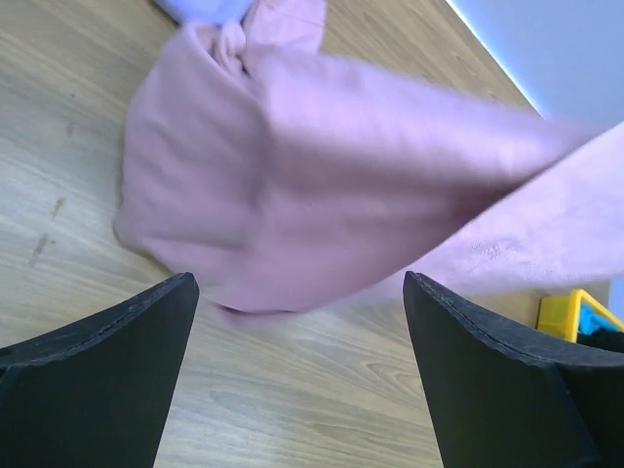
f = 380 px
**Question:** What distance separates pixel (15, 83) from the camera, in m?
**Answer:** approx. 0.27 m

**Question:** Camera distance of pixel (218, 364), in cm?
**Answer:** approx. 33 cm

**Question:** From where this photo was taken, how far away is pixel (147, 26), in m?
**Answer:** approx. 0.32 m

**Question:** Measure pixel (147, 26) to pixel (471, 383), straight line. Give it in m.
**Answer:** approx. 0.36 m

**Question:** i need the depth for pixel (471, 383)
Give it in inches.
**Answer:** approx. 4 in

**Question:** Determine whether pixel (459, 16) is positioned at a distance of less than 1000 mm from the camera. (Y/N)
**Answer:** Y

